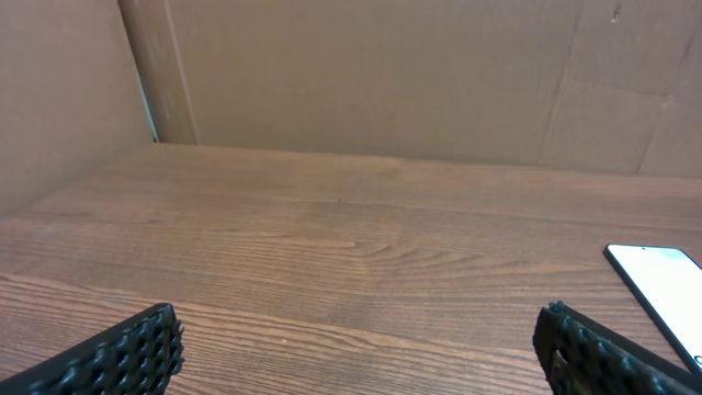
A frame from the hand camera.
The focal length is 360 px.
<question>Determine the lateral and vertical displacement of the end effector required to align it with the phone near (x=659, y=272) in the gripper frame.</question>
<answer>right by 0.295 m / down by 0.140 m</answer>
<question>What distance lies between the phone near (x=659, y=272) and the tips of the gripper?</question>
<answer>0.384 m</answer>
